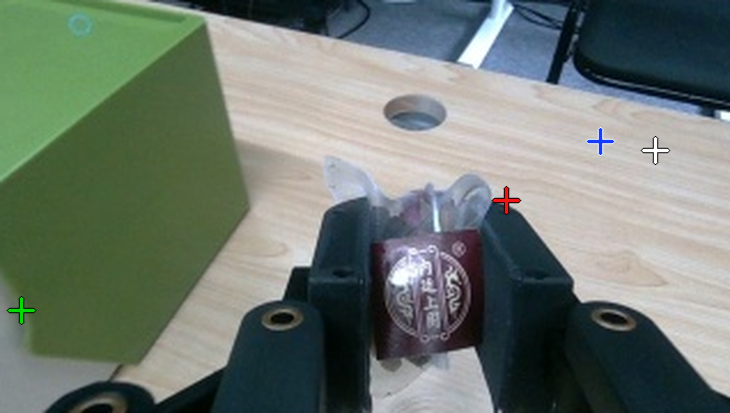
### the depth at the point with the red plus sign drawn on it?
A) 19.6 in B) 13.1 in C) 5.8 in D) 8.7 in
B)

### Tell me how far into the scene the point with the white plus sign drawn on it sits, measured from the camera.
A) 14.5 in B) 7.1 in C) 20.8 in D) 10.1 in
A)

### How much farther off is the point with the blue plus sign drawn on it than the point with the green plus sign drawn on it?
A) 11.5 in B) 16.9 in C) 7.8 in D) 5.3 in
C)

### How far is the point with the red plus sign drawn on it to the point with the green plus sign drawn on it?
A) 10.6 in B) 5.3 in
A)

